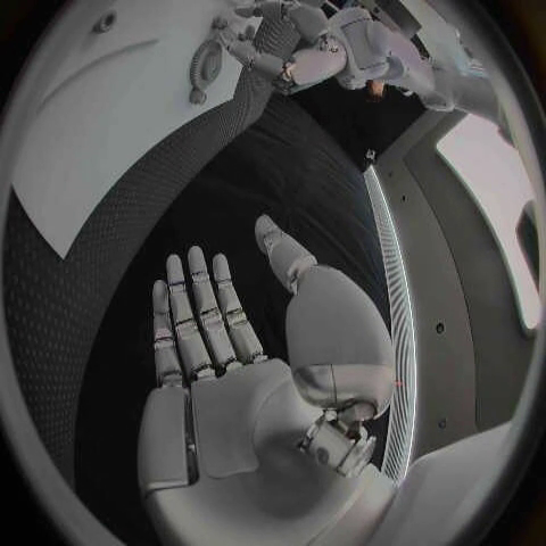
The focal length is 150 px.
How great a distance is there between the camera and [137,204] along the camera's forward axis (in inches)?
6.39

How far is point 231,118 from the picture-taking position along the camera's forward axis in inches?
13.11

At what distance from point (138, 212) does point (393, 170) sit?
3116 mm

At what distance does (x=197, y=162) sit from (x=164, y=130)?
0.173 metres

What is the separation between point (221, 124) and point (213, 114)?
0.241 ft

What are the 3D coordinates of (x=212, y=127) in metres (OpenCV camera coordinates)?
(-0.126, -0.256, 0.268)

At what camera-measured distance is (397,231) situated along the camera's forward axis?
1586 mm

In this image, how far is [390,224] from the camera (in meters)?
1.678

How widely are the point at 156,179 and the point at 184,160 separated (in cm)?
8.4

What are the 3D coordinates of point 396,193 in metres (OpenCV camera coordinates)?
(1.924, -0.943, 1.718)

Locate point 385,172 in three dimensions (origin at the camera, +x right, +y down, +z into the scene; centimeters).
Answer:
(203.9, -140.2, 201.0)

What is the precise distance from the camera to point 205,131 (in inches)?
9.81

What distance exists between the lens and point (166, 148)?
167 millimetres

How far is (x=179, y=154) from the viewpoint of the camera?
0.209m

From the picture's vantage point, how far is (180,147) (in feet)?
0.655

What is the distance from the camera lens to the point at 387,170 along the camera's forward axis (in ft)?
6.474
